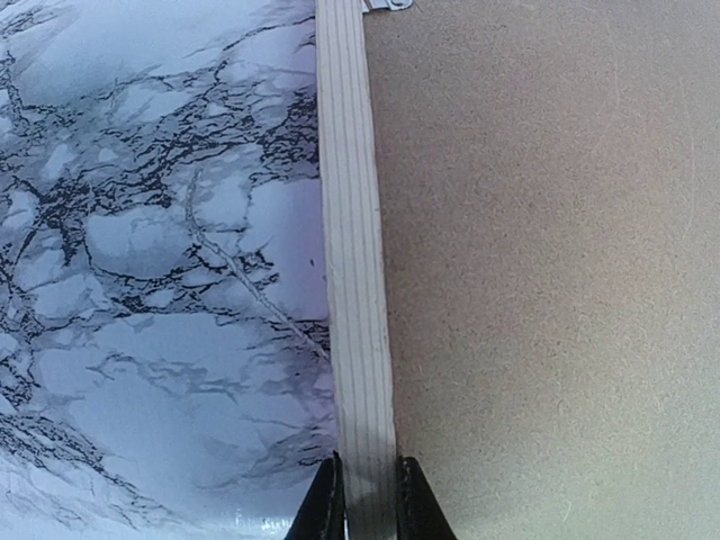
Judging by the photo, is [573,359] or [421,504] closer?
[421,504]

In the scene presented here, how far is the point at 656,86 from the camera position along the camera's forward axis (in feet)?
0.378

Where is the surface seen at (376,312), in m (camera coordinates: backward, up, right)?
(-0.094, -0.009, 0.002)

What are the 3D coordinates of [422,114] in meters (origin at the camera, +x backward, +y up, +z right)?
(-0.110, 0.051, 0.017)

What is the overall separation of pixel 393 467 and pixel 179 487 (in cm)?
7.2

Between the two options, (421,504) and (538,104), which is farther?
(538,104)

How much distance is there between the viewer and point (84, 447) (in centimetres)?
9.6

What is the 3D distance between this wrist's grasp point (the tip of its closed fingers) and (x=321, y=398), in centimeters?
2.7

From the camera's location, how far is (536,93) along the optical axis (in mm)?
111

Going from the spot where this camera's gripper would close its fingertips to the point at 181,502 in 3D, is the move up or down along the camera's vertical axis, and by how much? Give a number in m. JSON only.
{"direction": "down", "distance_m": 0.021}

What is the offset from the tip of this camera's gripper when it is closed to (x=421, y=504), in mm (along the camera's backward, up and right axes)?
(25, 6, 10)

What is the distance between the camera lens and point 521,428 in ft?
0.345

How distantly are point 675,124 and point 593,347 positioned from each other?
4.11 inches

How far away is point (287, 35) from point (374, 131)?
50mm

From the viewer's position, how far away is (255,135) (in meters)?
0.109

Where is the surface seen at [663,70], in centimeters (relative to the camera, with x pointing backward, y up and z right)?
(-11.7, 9.3, 13.3)

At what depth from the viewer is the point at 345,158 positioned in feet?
0.325

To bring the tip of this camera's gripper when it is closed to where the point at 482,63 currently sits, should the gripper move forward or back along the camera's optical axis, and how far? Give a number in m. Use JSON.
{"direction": "forward", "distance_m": 0.018}

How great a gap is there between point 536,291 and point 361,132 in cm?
7.0

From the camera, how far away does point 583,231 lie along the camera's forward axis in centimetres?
10.9

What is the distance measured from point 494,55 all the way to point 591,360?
0.108m

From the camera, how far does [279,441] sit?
105 mm

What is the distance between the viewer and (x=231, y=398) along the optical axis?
0.104 m

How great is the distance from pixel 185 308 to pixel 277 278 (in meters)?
0.030
